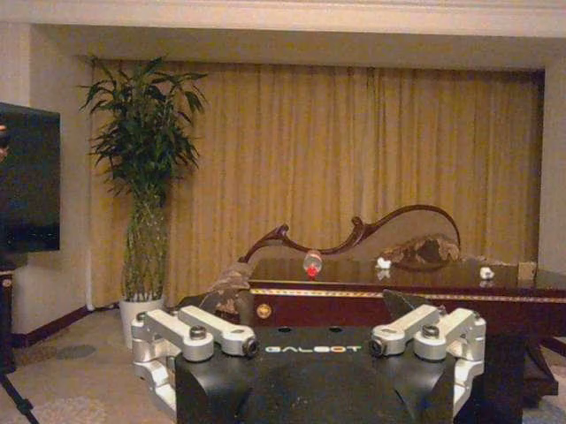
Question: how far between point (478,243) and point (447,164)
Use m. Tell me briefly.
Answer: The direct distance between point (478,243) and point (447,164) works out to 0.79 metres.

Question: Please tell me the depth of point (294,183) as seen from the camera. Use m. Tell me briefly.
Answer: Along the camera's viewing axis, point (294,183) is 3.17 metres out.

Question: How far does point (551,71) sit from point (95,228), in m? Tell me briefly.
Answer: Measured point to point, point (95,228) and point (551,71) are 4.04 metres apart.

